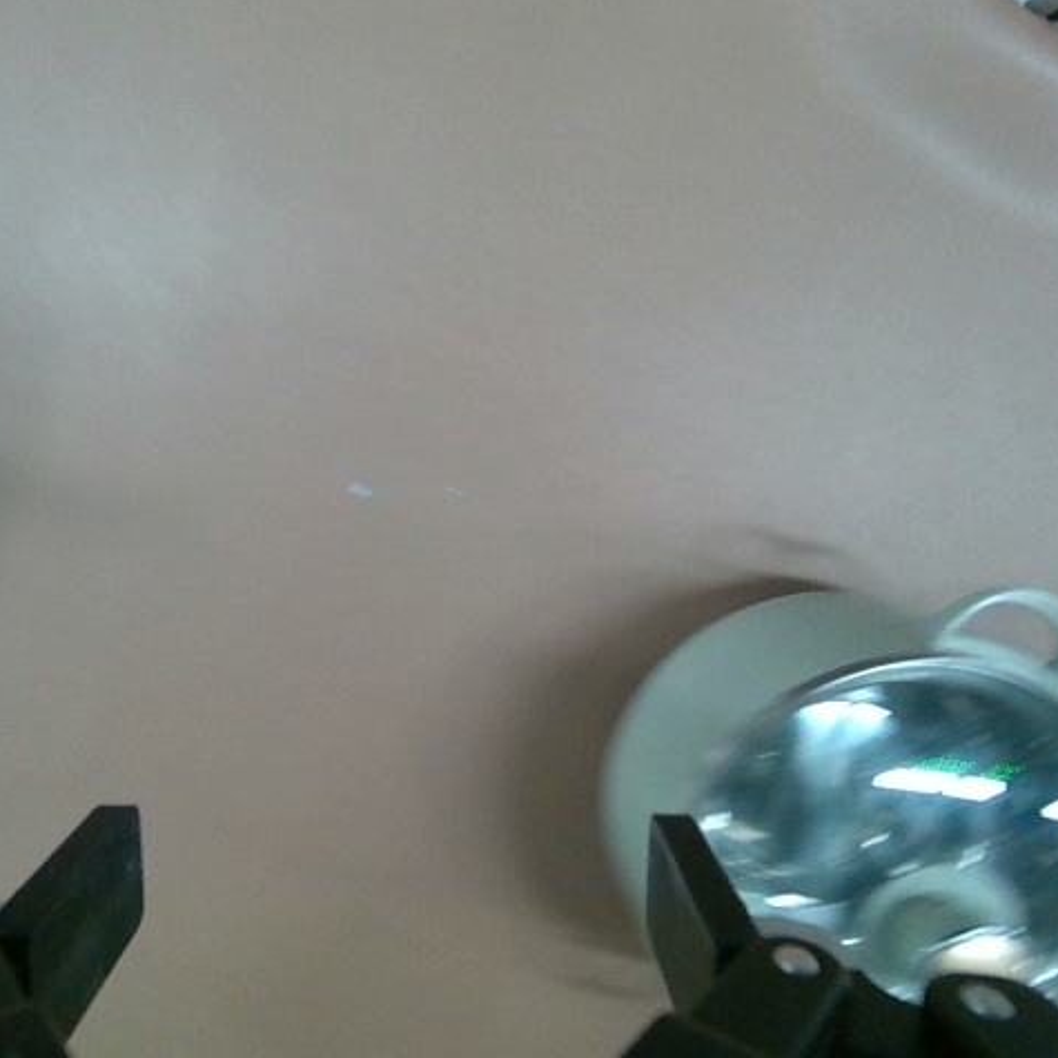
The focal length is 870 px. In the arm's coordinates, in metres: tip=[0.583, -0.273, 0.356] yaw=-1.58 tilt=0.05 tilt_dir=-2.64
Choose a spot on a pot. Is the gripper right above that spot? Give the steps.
Pot: pixel (900, 805)
Spot straight below the gripper: (419, 558)
Offset right in the image ≈ 0.245 m
Offset up in the image ≈ -0.116 m
Image right, in the arm's axes = (cos(yaw), sin(yaw)) = (cos(-1.58), sin(-1.58)) = (-0.009, -1.000)
Image up, in the arm's axes = (-sin(yaw), cos(yaw)) = (1.000, -0.009)
Move = offset right · image right + offset up · image up = 0.245 · (-0.009, -1.000) + (-0.116) · (1.000, -0.009) = (-0.118, -0.244) m
Target = tip + move = (0.583, -0.273) + (-0.118, -0.244) = (0.465, -0.517) m
Distance to move = √((-0.118)² + (-0.244)²) = 0.271 m
Lined up (within 0.02 m)? 0.271 ≥ 0.02, so no
